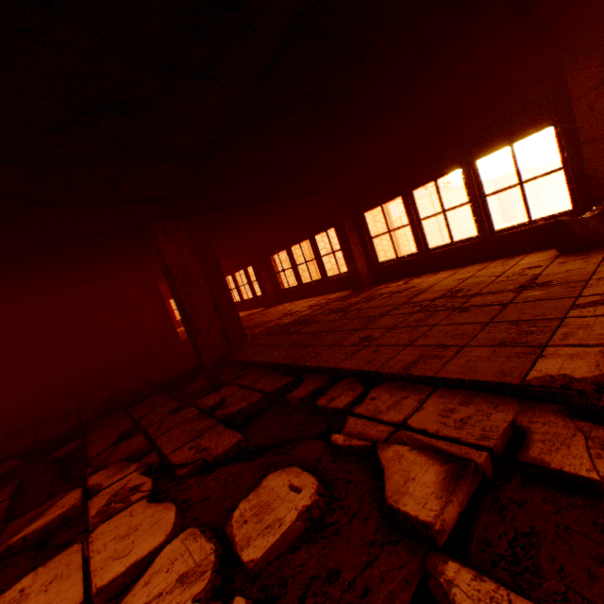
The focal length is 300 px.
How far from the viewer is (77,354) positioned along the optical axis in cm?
839

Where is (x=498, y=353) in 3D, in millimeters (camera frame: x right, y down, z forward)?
(1462, 382, 2244)

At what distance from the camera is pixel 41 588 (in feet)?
5.01

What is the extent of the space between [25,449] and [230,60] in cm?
534

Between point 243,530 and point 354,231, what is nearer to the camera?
point 243,530

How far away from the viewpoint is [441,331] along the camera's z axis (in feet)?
10.1

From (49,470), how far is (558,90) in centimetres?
852

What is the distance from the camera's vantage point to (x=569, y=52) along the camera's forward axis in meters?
4.12

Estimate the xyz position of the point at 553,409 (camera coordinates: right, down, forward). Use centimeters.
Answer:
(138, 59, 165)

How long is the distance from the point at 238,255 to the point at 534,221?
9.08 meters

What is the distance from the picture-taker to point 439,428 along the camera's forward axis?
1.79 metres

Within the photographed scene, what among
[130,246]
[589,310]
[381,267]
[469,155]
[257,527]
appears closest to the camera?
[257,527]

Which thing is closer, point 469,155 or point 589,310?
point 589,310

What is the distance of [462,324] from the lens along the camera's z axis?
121 inches

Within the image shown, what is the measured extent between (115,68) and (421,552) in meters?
2.74

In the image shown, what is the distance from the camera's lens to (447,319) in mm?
3385

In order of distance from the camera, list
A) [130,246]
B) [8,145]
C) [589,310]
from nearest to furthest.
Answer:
[8,145], [589,310], [130,246]

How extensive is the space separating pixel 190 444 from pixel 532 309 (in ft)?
11.1

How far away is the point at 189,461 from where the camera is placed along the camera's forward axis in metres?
2.32

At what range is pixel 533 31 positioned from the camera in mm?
3250

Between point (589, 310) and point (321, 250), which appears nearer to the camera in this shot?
point (589, 310)

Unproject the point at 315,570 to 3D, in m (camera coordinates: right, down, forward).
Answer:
(0.06, 1.13, 1.27)

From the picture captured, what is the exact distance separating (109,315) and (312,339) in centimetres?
729
